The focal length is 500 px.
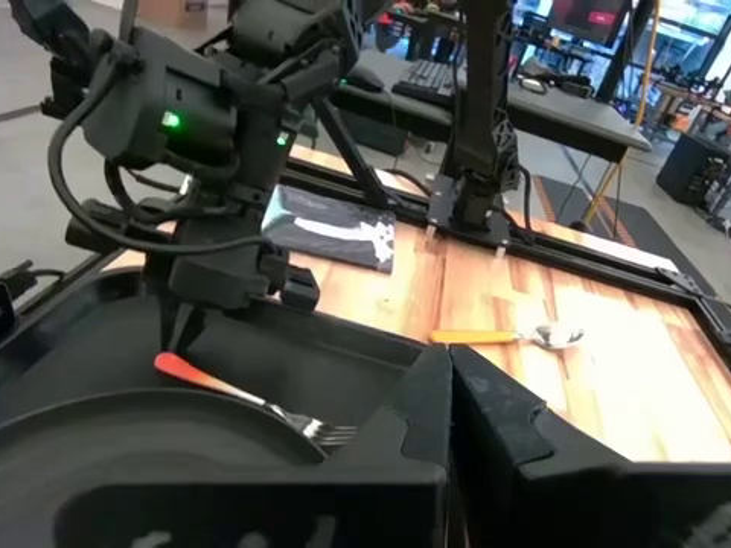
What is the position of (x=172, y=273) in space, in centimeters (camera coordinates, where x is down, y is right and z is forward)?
(0.0, -12.8, 34.2)

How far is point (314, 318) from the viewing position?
18.32 inches

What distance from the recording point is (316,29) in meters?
0.340

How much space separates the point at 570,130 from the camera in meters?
1.053

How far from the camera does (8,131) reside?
2.512m

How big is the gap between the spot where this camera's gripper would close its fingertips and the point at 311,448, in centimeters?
25.7

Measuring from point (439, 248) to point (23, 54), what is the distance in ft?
12.812

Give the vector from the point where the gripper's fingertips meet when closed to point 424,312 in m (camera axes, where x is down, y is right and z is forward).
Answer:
(0.024, 0.048, 0.443)

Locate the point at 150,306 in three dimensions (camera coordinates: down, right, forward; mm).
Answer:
(29, -192, 459)

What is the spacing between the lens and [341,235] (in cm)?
64.2

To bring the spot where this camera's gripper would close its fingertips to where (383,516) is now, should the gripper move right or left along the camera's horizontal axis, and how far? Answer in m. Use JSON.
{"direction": "left", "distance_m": 0.018}

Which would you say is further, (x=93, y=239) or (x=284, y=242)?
(x=284, y=242)

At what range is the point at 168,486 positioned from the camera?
1.41 inches

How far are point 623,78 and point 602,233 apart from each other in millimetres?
2035

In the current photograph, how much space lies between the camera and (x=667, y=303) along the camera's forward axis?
2.349 ft

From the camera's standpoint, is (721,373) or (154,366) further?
(721,373)

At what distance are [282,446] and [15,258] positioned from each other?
5.927ft

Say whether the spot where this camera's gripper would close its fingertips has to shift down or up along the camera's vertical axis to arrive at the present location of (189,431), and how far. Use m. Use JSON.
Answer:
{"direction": "down", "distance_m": 0.090}

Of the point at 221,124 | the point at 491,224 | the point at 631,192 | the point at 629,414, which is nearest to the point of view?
the point at 221,124

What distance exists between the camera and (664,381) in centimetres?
54.7

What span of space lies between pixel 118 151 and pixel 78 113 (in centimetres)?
3.2

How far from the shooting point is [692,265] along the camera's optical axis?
3.175m

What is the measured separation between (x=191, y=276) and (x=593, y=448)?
31.4cm

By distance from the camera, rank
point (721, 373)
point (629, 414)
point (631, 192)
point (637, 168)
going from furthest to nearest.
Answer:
1. point (637, 168)
2. point (631, 192)
3. point (721, 373)
4. point (629, 414)

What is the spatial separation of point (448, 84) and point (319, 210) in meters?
0.708

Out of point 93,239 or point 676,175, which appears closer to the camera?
point 93,239

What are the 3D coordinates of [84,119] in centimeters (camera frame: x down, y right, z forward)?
(-9.1, -16.5, 30.4)
